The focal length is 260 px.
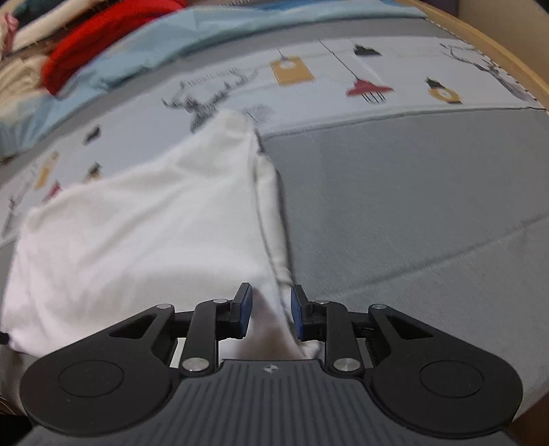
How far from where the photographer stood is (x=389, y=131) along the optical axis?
27.8 cm

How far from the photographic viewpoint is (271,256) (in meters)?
0.180

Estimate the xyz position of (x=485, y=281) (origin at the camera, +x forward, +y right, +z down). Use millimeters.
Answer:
(170, 193, 46)

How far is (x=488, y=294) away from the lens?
6.43 inches

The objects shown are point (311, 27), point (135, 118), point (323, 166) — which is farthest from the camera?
point (311, 27)

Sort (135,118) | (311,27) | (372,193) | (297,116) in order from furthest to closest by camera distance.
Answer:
(311,27) > (135,118) > (297,116) > (372,193)

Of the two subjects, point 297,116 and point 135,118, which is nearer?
point 297,116

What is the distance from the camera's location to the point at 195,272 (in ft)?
0.611

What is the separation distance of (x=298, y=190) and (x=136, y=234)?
173mm

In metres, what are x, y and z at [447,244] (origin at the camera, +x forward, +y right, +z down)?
(0.196, 0.160, 0.014)

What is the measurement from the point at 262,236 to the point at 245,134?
5.48 inches

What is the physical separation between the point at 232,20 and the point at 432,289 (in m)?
0.772

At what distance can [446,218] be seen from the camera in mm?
209

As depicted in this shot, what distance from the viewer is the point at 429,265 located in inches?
7.57

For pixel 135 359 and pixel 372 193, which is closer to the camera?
pixel 135 359

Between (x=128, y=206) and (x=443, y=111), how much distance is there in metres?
0.439

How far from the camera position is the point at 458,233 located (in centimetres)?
19.8

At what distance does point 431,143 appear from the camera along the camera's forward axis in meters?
0.257

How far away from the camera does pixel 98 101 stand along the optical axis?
0.573 metres

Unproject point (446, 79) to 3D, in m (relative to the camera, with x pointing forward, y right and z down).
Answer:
(0.322, 0.311, -0.268)

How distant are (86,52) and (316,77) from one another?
30.63 inches

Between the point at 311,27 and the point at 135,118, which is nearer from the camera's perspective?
the point at 135,118

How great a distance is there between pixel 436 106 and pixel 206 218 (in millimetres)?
352
